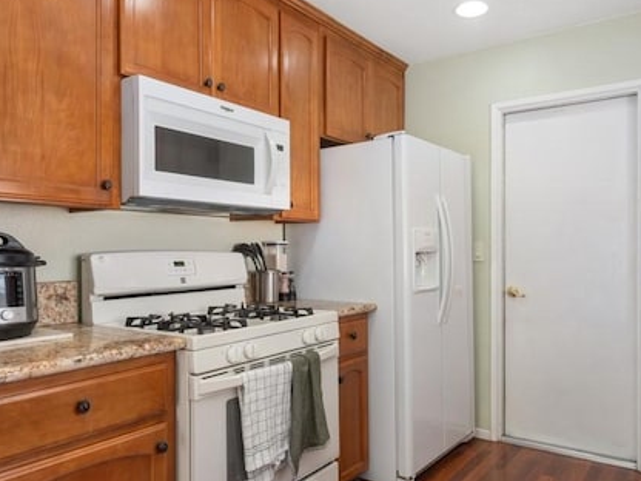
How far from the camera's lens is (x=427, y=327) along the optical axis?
8.97 feet

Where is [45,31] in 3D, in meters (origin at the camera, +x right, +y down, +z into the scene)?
(-0.86, -0.65, 1.78)

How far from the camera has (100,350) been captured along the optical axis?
155 cm

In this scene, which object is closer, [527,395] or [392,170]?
[392,170]

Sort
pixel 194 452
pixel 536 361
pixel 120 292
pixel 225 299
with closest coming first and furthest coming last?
pixel 194 452
pixel 120 292
pixel 225 299
pixel 536 361

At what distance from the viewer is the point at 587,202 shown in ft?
9.49

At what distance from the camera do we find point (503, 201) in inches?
125

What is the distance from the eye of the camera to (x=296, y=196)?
8.86ft

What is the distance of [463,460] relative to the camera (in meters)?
2.90

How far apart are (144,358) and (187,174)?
747 mm

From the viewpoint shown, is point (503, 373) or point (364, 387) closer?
point (364, 387)

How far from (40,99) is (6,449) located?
1046mm

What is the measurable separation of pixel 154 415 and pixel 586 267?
93.6 inches

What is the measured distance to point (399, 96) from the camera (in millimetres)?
3545

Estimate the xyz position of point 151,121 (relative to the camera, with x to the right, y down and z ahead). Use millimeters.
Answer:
(-594, -423, 1975)

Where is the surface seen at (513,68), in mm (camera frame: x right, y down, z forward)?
(1148, -1014, 3104)

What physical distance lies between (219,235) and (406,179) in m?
0.97

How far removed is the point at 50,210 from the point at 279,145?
965 millimetres

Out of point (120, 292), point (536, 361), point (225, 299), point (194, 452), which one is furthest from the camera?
point (536, 361)

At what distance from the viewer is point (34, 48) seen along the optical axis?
1761mm

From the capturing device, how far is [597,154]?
2.87 metres

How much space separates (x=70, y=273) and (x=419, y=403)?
170 cm

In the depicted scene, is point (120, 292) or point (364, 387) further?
point (364, 387)
